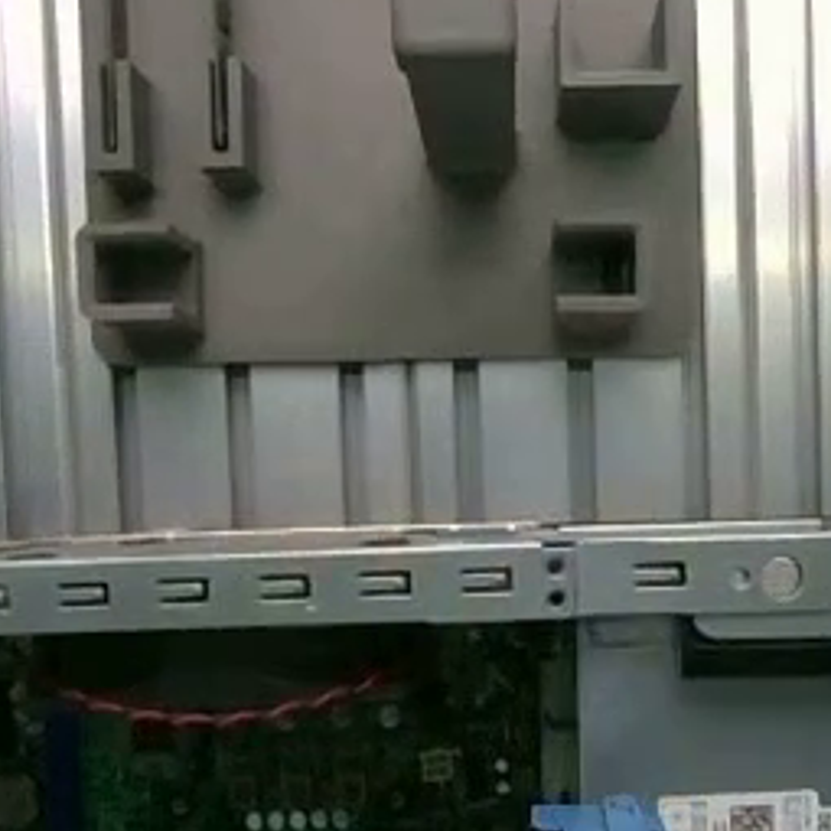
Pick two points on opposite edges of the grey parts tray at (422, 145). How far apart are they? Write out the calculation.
Actual size ≈ 19.3 cm
Edge pixels: (90, 84), (689, 75)
Size in pixels = √((689 - 90)² + (84 - 75)²) = 599 px
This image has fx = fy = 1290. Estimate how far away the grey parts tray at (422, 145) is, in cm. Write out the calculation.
Distance = focal length · actual size / size in pixels = 1290 · 19.3 / 599 = 41.6 cm
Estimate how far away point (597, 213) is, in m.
0.399
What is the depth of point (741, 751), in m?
0.299
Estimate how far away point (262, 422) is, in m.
0.448
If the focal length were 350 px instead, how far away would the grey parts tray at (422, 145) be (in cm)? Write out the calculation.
Distance = focal length · actual size / size in pixels = 350 · 19.3 / 599 = 11.3 cm
